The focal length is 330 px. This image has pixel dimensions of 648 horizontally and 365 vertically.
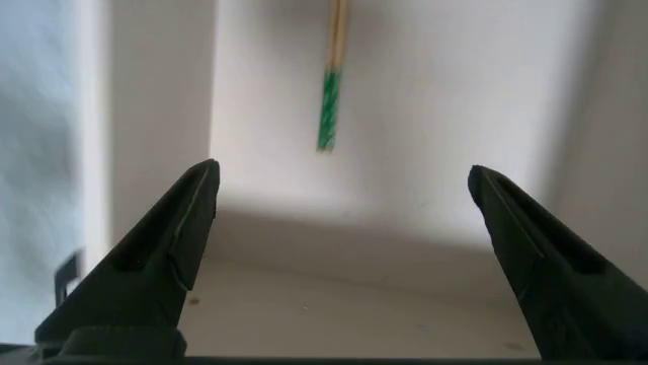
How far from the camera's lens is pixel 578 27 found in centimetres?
27.2

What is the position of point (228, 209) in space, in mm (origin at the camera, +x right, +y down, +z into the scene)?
(-94, 28, 339)

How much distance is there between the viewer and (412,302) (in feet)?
1.035

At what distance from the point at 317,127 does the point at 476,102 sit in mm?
148

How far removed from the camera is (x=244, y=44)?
1.013 feet

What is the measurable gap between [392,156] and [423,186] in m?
0.041

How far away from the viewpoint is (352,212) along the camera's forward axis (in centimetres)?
32.7

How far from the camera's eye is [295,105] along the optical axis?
0.318 m

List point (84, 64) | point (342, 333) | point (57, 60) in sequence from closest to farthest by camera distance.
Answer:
point (84, 64) < point (342, 333) < point (57, 60)

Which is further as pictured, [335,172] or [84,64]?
[335,172]

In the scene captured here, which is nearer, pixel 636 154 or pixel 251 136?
pixel 636 154

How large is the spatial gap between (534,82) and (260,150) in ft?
0.849

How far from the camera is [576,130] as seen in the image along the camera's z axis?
0.268 m

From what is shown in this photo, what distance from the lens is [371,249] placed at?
0.331m

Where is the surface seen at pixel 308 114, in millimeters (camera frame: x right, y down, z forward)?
(-12, -64, 318)

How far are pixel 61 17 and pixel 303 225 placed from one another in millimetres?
748

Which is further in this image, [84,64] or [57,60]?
[57,60]

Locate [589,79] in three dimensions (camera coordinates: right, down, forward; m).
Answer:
(0.210, -0.080, 0.257)

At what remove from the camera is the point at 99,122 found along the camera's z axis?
198mm

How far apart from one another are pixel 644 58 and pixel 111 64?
1.082 feet

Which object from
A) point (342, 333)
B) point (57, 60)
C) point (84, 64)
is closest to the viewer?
point (84, 64)

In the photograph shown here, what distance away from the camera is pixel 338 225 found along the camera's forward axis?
1.085 ft

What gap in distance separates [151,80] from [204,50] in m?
0.076
